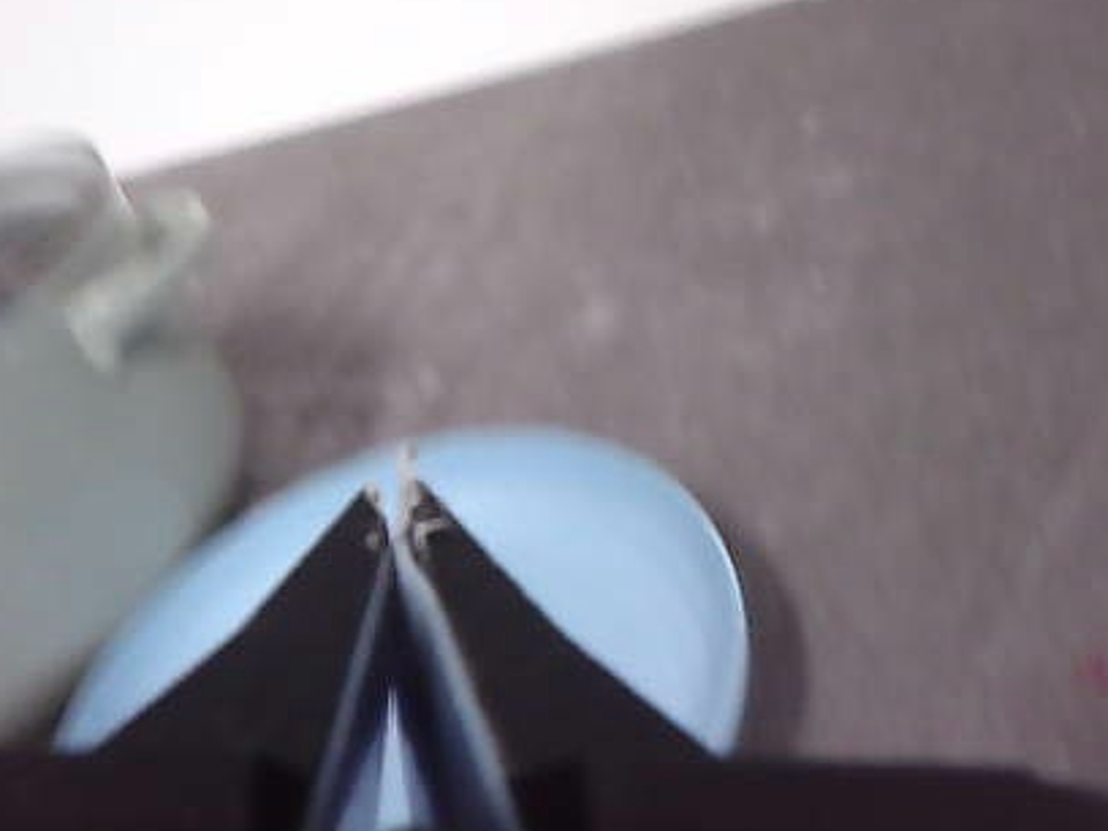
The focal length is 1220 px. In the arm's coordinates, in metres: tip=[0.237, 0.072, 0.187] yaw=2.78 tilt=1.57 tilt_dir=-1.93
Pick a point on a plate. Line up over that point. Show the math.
Plate: pixel (620, 574)
Going straight down, the gripper lands: below the picture
Gap right in the picture ≈ 0.018 m
Gap up in the picture ≈ 0.189 m
Picture right, in the arm's axes = (cos(yaw), sin(yaw)) = (cos(2.78), sin(2.78)) = (-0.935, 0.354)
Picture up, in the arm's axes = (-sin(yaw), cos(yaw)) = (-0.354, -0.935)
Move = gap right * picture right + gap up * picture up = 0.018 * (-0.935, 0.354) + 0.189 * (-0.354, -0.935) = (-0.084, -0.170) m
New position = tip + move = (0.237, 0.072) + (-0.084, -0.170) = (0.153, -0.098) m
Distance to move = sqrt((-0.084)^2 + (-0.170)^2) = 0.190 m
Lined up to begin with (within 0.02 m)? 0.190 >= 0.02, so no
